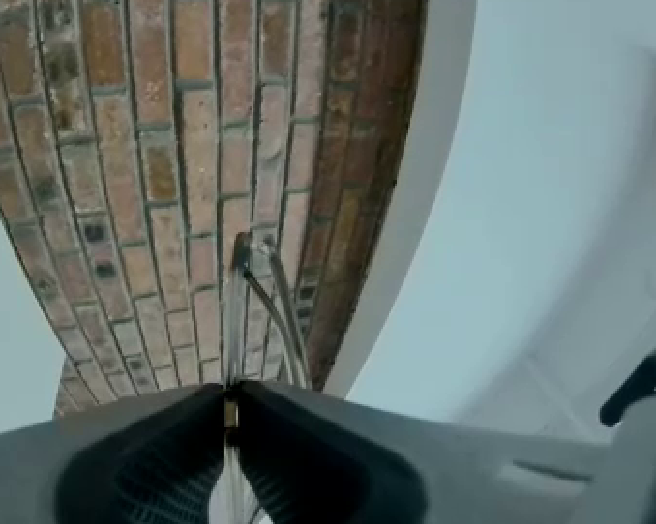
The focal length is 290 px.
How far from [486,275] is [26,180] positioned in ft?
3.026

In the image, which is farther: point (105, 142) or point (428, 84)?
point (428, 84)

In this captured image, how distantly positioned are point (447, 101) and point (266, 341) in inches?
25.63

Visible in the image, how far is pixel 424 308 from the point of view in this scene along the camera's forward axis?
0.662 m

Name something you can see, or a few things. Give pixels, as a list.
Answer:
- glasses (266, 300)

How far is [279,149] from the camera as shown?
1.488 ft

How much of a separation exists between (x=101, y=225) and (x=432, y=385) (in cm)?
112.1

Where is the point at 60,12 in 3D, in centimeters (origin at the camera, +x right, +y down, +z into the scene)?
(-29.5, -31.2, 18.2)

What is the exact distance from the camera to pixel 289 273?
629 mm

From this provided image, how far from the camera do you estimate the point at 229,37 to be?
31.7 centimetres

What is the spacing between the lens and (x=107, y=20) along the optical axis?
0.222 metres

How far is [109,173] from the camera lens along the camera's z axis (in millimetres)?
327

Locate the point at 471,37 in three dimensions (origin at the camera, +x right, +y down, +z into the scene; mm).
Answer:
(211, -289, 337)

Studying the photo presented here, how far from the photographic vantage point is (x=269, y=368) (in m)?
0.841

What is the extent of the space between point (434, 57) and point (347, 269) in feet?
1.530

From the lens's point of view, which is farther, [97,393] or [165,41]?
[97,393]

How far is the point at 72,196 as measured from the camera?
1.024 ft

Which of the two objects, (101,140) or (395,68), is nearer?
(101,140)
